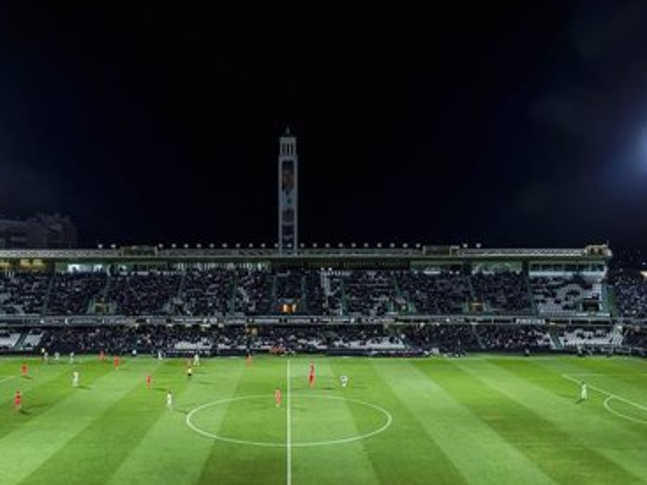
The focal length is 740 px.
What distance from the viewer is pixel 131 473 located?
26249 millimetres

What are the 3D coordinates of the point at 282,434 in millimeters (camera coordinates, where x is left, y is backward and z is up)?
(1871, -33216, -8831)

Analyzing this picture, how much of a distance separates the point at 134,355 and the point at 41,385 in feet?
63.5

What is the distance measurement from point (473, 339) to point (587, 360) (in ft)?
40.4

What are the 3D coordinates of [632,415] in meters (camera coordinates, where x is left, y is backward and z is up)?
(-16.02, -38.66, -9.06)

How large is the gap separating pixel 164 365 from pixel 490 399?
27910 mm

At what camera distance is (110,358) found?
2524 inches

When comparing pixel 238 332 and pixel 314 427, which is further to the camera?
pixel 238 332

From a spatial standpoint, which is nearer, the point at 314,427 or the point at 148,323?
the point at 314,427

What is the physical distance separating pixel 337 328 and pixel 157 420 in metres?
43.7

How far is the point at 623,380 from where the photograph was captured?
5234 cm

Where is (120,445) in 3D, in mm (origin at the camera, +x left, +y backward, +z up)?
(8673, -30630, -8678)

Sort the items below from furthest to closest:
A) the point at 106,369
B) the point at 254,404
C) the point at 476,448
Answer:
the point at 106,369, the point at 254,404, the point at 476,448

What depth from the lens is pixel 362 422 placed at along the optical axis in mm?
36210

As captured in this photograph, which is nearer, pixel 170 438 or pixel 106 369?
pixel 170 438

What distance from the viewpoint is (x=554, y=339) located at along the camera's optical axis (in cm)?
7601

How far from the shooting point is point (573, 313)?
79546 millimetres

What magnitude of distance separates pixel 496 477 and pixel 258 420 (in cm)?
1371

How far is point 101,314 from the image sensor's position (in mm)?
76605

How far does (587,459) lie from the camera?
29.2 meters

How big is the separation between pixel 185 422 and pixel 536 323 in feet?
169

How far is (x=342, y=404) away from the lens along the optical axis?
135ft

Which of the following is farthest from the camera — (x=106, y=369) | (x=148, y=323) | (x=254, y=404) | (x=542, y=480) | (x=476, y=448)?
(x=148, y=323)
